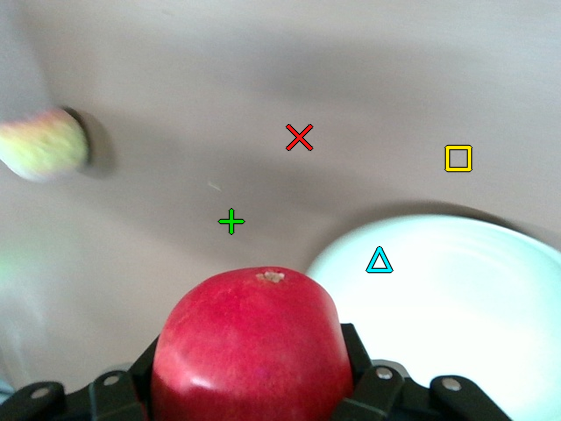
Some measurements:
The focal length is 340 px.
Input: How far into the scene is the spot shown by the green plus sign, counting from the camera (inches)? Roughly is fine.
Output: ~13 in
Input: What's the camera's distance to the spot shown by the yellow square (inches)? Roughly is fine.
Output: ~9 in
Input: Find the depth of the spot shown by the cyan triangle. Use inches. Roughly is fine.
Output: ~11 in
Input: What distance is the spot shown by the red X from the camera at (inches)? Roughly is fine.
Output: ~11 in
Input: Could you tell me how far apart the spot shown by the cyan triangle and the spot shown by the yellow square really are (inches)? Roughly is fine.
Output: ~4 in
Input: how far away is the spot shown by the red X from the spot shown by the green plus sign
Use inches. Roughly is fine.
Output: ~4 in
